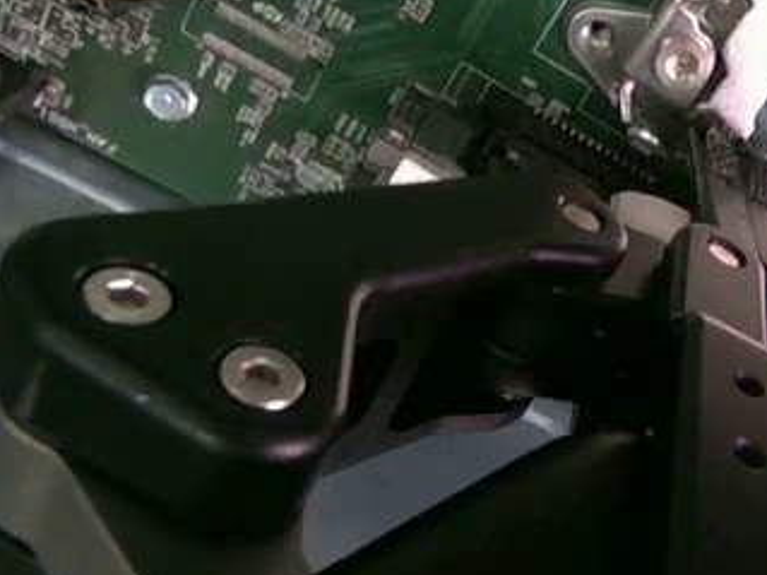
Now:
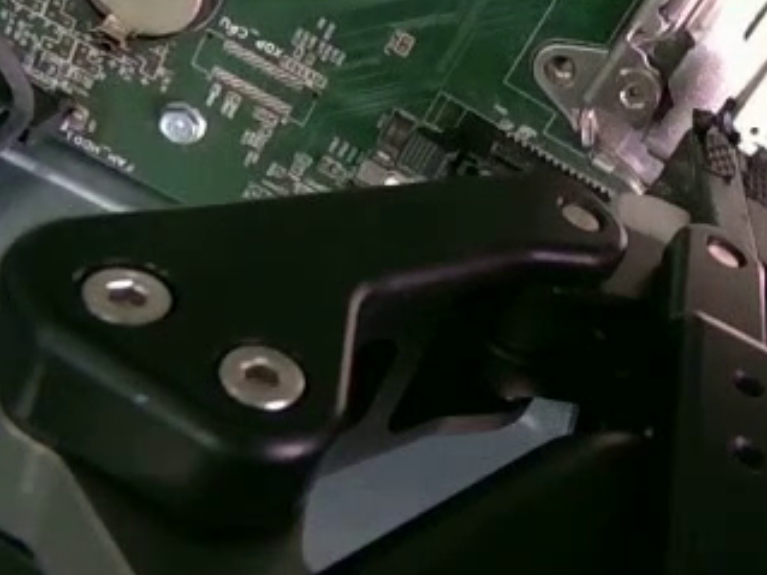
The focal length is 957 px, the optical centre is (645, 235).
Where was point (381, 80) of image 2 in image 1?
[394, 48]
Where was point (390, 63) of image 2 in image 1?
[405, 29]
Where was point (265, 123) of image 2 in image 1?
[263, 98]
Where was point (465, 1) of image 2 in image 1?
out of view
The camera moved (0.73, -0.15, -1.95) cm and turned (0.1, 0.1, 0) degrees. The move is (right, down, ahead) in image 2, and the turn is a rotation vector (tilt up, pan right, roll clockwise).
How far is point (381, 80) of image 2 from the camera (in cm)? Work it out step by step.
In image 1: (394, 48)
Lens distortion: small
Corrected for the turn = (394, 48) rotated by (-0.1, -0.1, 0) degrees = (392, 50)
Shift in y = 50 - 80 = -30 px
Pixels from centre = 50 - 235 = -185 px
Depth = (focal length · move down - pixels from centre · move ahead) / shift = (957 · (-0.15) - (-185) · (-1.95)) / (-30) = (-143.55 - 360.75) / (-30) = -504.3 / (-30) = 16.8 cm
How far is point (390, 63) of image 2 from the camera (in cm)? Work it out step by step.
In image 1: (405, 29)
Lens distortion: small
Corrected for the turn = (405, 29) rotated by (-0.1, -0.1, 0) degrees = (403, 31)
Shift in y = 31 - 63 = -32 px
Pixels from centre = 31 - 235 = -204 px
Depth = (focal length · move down - pixels from centre · move ahead) / shift = (957 · (-0.15) - (-204) · (-1.95)) / (-32) = (-143.55 - 397.8) / (-32) = -541.35 / (-32) = 16.9 cm
